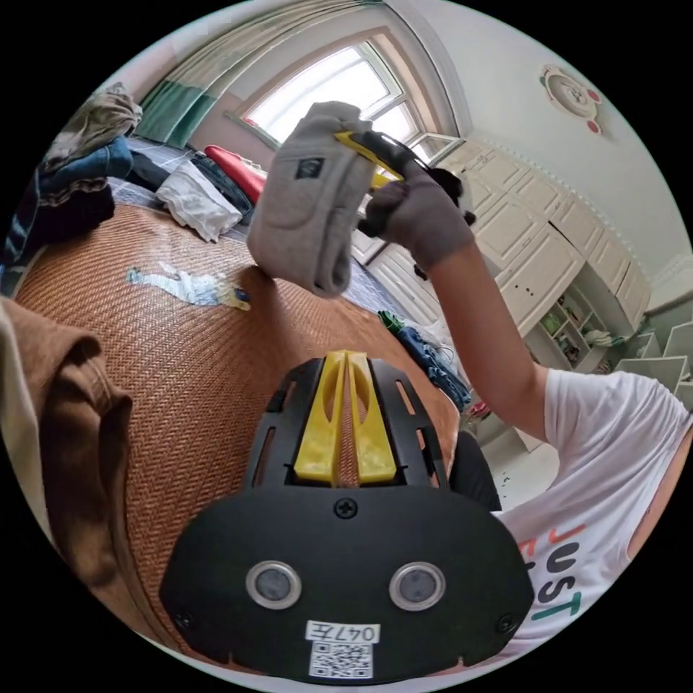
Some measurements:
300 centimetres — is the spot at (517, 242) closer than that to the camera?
Yes
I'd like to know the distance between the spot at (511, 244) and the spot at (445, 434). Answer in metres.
They're about 2.212 metres apart.
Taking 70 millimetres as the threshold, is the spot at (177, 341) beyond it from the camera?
Yes
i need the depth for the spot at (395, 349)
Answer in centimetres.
101.1 centimetres.
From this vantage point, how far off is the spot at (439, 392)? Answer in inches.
That's 42.3 inches.
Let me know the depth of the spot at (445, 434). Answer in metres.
Around 0.687 metres.
